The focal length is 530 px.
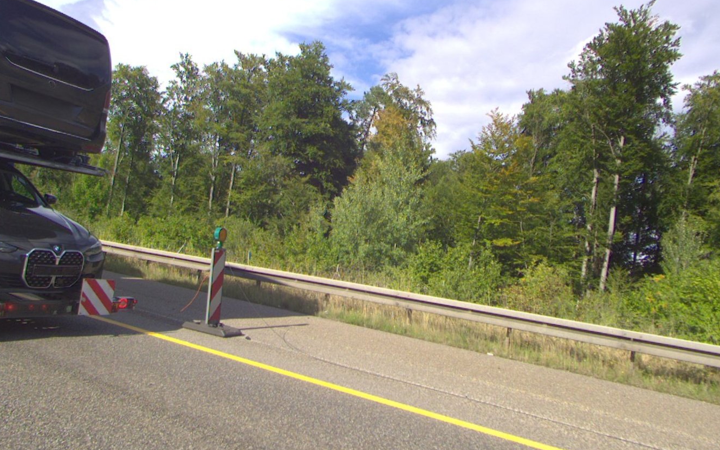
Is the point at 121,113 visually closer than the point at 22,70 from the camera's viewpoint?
No

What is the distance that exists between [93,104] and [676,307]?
19107 mm

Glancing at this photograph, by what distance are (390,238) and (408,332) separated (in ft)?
64.5

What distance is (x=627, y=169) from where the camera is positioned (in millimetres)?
47819

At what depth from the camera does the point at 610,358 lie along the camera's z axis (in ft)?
30.2

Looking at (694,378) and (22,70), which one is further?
(694,378)

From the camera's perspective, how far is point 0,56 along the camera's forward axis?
5.59 m

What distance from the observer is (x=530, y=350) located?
945 centimetres

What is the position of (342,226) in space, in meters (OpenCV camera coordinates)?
(-1.05, 0.13, 31.85)

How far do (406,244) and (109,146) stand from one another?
2427 cm

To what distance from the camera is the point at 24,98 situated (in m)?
5.92

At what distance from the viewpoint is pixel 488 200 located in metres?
40.9

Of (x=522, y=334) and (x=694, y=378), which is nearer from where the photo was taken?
(x=694, y=378)

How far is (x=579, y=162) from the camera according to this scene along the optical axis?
53094mm

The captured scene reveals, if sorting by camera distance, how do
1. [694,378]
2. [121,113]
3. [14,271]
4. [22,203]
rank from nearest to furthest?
[14,271]
[22,203]
[121,113]
[694,378]

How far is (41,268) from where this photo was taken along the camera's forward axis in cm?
564

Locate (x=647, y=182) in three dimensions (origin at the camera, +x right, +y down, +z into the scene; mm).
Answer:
(29162, -4096, 55619)

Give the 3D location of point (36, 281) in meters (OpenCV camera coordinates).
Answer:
(-3.51, 0.59, 5.66)

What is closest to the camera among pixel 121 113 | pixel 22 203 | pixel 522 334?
pixel 22 203

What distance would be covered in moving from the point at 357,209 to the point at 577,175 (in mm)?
32999

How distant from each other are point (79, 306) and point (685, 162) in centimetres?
6251

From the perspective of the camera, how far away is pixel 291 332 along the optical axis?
8.60 m

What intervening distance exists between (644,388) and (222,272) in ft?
21.2
